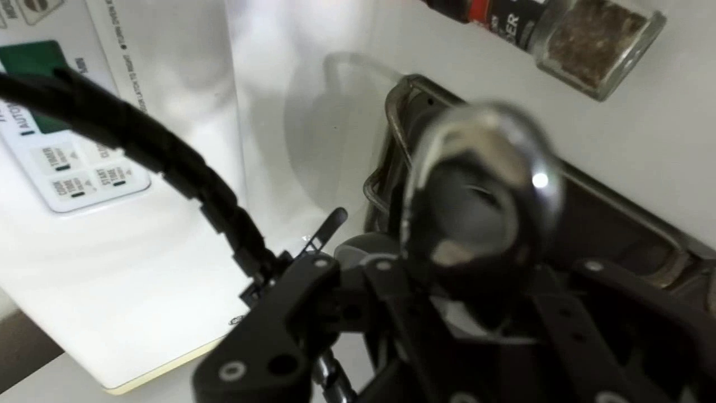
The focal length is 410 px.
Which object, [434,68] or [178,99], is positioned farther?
[434,68]

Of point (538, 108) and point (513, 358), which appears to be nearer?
point (513, 358)

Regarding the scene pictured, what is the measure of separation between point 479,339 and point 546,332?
1.4cm

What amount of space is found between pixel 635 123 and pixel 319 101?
0.827ft

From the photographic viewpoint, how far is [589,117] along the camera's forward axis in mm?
238

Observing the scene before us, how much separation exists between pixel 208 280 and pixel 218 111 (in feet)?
0.522

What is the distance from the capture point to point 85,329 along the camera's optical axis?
0.301 m

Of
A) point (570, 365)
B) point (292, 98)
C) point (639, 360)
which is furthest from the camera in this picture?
point (292, 98)

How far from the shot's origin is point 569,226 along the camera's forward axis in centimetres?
28.1

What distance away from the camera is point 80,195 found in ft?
0.729

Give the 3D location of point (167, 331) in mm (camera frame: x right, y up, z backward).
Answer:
(-165, -109, -351)

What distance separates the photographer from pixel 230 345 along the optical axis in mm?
87

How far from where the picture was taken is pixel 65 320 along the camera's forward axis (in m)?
0.284

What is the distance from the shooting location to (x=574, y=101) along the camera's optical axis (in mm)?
240

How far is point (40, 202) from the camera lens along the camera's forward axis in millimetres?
213

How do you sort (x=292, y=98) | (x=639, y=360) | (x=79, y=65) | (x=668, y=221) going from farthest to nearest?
(x=292, y=98) > (x=668, y=221) > (x=79, y=65) > (x=639, y=360)

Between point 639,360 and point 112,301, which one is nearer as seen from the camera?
point 639,360

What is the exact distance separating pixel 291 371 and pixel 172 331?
0.316m

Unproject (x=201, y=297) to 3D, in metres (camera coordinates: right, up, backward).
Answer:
(-0.132, -0.078, -0.342)

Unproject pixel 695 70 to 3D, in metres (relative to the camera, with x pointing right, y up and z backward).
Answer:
(0.159, 0.063, -0.195)

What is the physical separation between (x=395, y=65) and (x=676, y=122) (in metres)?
0.182

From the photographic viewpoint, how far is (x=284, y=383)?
8.2 centimetres

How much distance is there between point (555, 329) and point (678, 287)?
8.43 inches
